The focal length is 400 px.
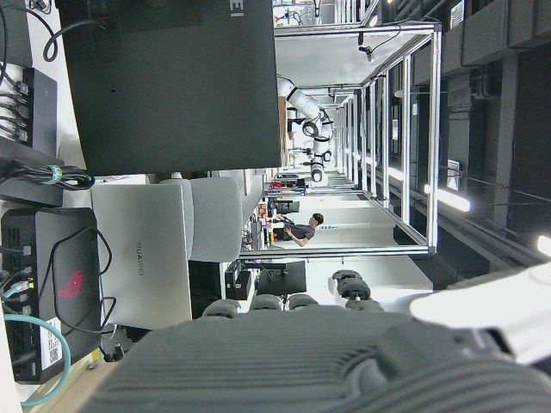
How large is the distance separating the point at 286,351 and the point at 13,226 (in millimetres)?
632

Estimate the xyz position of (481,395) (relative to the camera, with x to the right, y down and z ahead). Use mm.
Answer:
(35, 32, 67)

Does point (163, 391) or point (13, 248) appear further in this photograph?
point (13, 248)

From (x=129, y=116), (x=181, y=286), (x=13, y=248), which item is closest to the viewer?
(x=13, y=248)

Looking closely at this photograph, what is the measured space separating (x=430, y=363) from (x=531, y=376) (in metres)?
0.018

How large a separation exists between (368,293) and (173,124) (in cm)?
55.0

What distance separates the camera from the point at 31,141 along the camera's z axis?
2.009 ft

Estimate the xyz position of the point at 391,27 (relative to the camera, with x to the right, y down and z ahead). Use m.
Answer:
(0.479, -0.764, 1.667)

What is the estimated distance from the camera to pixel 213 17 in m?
0.631

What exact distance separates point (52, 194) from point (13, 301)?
17.4cm

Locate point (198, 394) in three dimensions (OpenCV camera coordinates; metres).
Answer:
(-0.016, 0.038, 0.081)

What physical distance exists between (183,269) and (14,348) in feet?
0.997

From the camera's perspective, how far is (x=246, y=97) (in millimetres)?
662

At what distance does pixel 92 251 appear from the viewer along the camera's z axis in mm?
739

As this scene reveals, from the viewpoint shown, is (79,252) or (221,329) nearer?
(221,329)

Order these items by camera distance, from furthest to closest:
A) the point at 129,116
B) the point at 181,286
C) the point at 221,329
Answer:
1. the point at 181,286
2. the point at 129,116
3. the point at 221,329

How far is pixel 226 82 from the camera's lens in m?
0.655

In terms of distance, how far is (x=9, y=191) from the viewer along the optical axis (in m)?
0.570

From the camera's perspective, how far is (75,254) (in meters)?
0.685

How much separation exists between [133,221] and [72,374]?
0.289 m

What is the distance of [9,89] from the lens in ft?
1.928

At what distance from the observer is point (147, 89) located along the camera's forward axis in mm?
662

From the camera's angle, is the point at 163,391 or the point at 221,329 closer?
the point at 163,391
